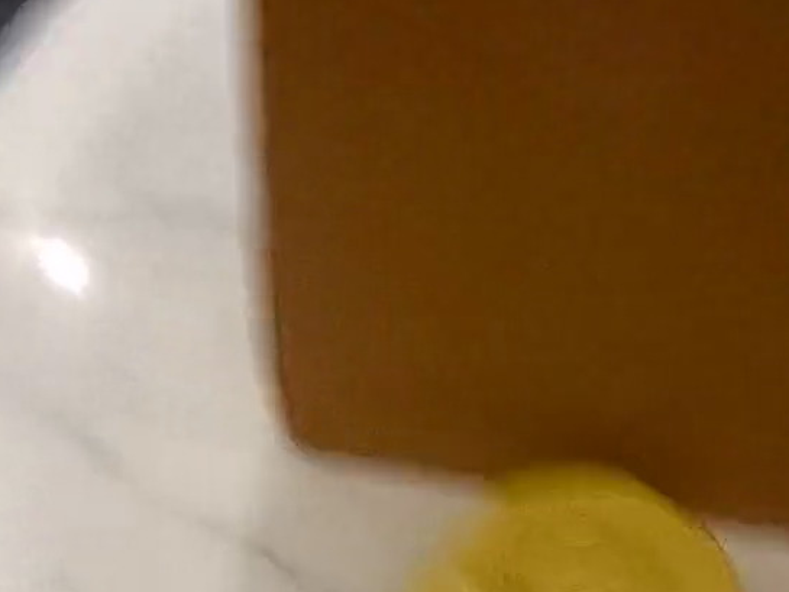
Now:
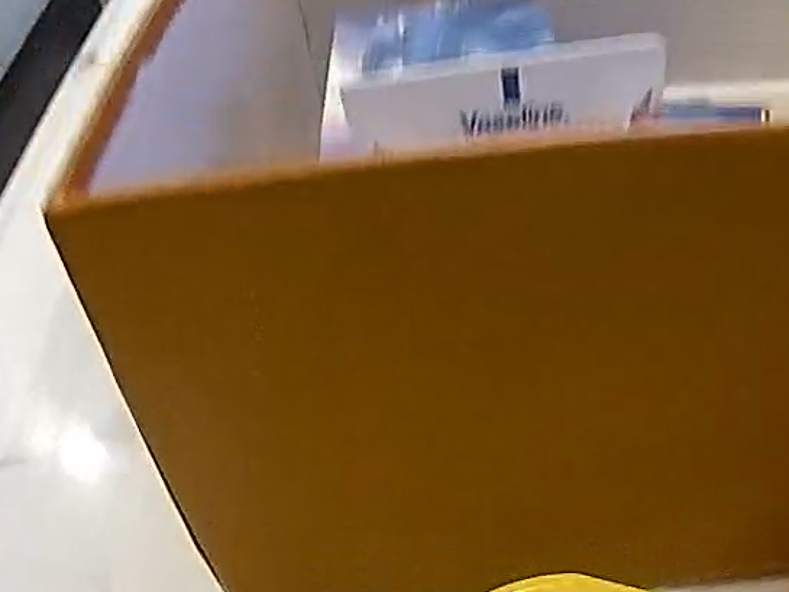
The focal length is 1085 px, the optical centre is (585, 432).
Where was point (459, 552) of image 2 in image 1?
[573, 434]
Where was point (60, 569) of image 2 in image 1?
[75, 347]
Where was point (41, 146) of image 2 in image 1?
out of view
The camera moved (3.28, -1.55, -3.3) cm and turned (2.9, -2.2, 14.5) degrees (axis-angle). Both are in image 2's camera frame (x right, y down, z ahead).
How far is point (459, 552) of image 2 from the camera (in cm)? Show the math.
In image 1: (573, 434)
Lens distortion: small
Without the rotation = (573, 434) rotated by (-2.9, 2.2, -14.5) degrees = (622, 486)
Shift in x = 622 - 459 = 163 px
Pixels from centre = 622 - 585 = 37 px
Depth = (focal length × move right - pixels from centre × move ahead) / shift = (1085 × 3.28 - 37 × (-3.3)) / 163 = (3558.8 - (-122.1)) / 163 = 3680.9 / 163 = 22.6 cm
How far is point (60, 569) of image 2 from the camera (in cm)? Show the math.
In image 1: (75, 347)
Lens distortion: too large to triangulate
Depth ≈ 25.6 cm
